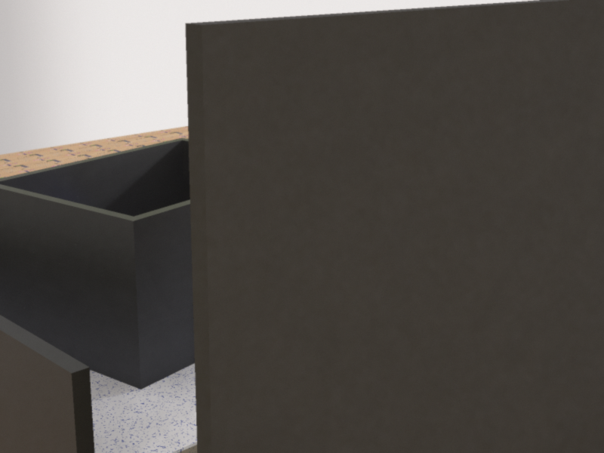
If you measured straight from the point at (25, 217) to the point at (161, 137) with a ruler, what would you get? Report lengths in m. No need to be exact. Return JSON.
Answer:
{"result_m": 5.4}
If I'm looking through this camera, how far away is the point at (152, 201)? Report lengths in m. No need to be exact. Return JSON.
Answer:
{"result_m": 1.6}
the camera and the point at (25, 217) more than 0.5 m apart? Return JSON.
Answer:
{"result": true}
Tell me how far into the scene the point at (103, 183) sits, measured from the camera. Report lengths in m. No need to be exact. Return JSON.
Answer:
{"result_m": 1.5}
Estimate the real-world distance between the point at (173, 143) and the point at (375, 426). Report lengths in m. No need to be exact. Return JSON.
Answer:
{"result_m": 0.8}
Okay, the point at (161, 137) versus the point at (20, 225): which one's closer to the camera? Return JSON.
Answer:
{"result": "point at (20, 225)"}
